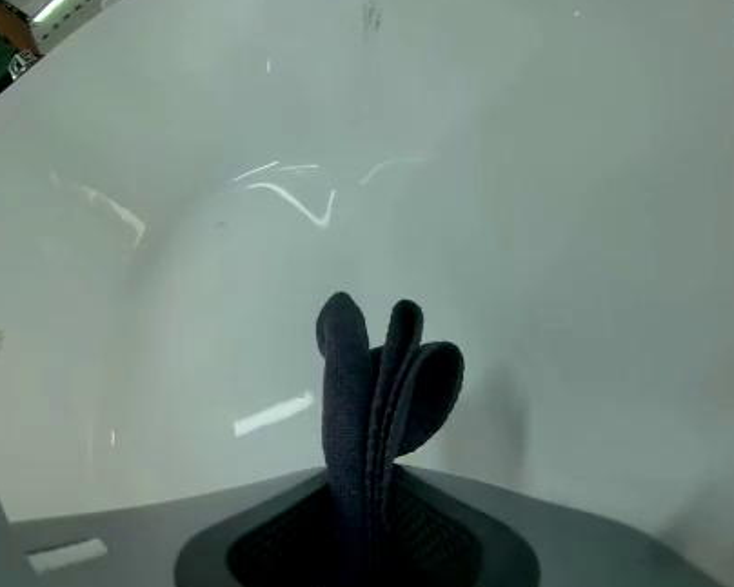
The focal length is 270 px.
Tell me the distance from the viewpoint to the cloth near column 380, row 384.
Somewhere near 9.5 centimetres.

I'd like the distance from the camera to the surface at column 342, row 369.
9.7 centimetres.

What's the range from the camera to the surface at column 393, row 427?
It's 9.0 centimetres away.

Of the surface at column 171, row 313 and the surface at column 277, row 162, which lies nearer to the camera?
The surface at column 171, row 313 is nearer the lens.

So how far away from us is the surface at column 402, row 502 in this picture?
Roughly 7.7 centimetres.

